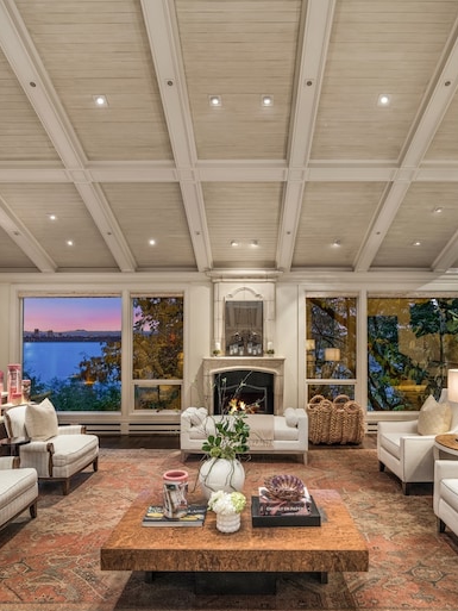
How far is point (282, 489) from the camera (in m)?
3.008
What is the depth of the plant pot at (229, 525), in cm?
269.7
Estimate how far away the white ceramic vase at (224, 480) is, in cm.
307.8
